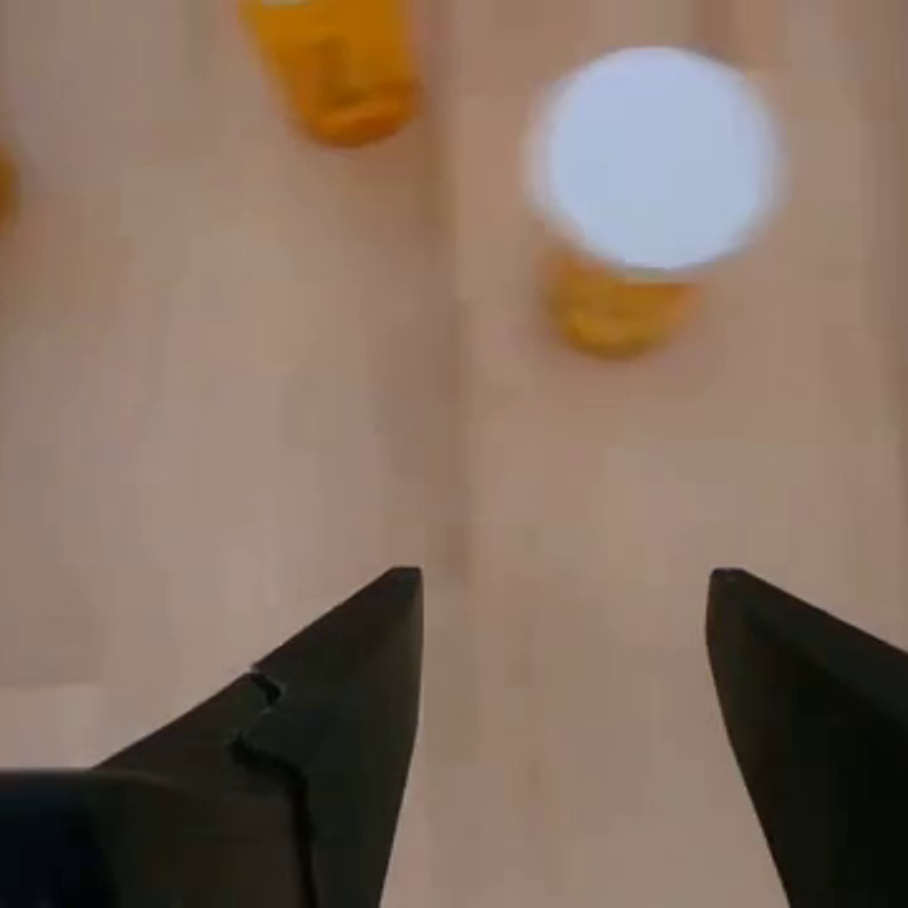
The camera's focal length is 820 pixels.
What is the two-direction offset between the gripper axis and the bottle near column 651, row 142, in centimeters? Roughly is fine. Right: 2 centimeters; up: 6 centimeters
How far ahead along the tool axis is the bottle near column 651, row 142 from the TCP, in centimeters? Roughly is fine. 7 centimeters
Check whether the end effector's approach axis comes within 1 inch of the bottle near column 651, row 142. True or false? False
